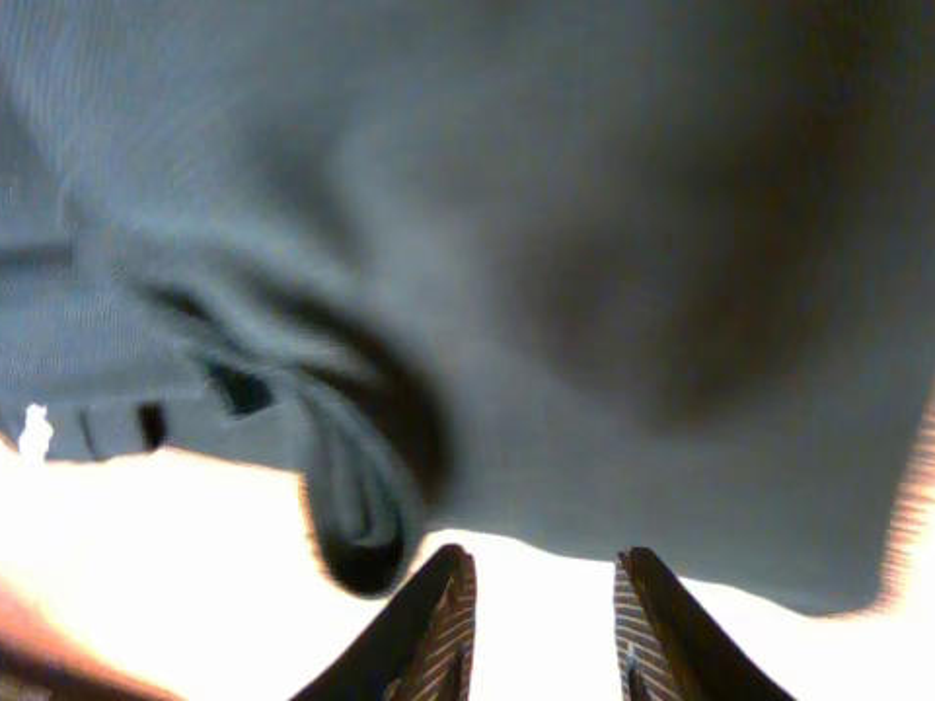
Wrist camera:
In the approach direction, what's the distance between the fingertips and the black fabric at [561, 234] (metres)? 0.066 m.
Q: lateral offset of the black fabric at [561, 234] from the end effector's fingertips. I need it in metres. Right by 0.004 m.
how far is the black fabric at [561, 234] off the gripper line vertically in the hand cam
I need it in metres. Up by 0.036 m.
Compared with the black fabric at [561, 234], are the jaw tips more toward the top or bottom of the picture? Bottom.
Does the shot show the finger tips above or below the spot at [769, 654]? Above.
